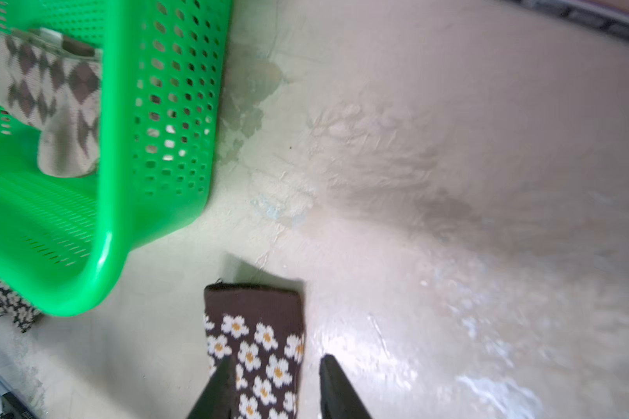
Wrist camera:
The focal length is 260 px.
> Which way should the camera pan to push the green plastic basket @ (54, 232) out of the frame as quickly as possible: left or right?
right
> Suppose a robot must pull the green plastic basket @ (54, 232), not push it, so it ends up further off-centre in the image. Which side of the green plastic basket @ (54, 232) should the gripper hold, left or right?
left
